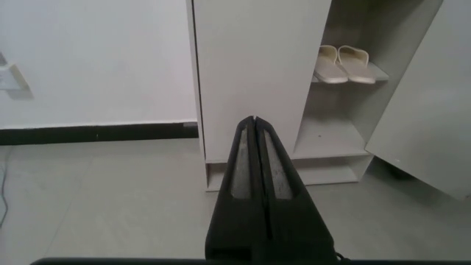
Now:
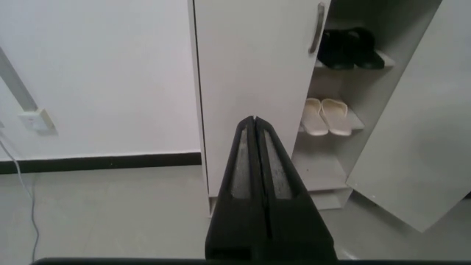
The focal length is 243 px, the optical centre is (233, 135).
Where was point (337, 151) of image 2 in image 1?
[352, 115]
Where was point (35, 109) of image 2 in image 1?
[4, 63]
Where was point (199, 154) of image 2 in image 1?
[196, 126]
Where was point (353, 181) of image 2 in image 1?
[374, 146]
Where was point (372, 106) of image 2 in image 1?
[398, 49]
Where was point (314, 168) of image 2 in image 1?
[327, 134]
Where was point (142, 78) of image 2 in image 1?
[128, 25]
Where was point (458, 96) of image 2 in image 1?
out of view
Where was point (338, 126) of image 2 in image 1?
[359, 73]
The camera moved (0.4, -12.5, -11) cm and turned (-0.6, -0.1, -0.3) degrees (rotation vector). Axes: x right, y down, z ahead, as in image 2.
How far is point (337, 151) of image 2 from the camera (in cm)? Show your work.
Same point in image 1: (352, 115)
Lens distortion: small
Without the rotation = (352, 115) rotated by (0.6, 0.1, 0.3) degrees = (353, 113)
Shift in y = 113 - 151 = -38 px
Pixels from centre = 113 - 135 = -22 px
Depth = (focal length * move down - pixels from centre * move ahead) / shift = (243 * (-12.5) - (-22) * (-11)) / (-38) = (-3037.5 - 242) / (-38) = -3279.5 / (-38) = 86.3 cm
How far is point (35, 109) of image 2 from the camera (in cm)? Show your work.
Same point in image 1: (4, 63)
Lens distortion: small
Without the rotation = (4, 63) rotated by (0.6, 0.1, 0.3) degrees = (4, 59)
Shift in y = 59 - 109 = -50 px
Pixels from centre = 59 - 135 = -76 px
Depth = (focal length * move down - pixels from centre * move ahead) / shift = (243 * (-12.5) - (-76) * (-11)) / (-50) = (-3037.5 - 836) / (-50) = -3873.5 / (-50) = 77.5 cm
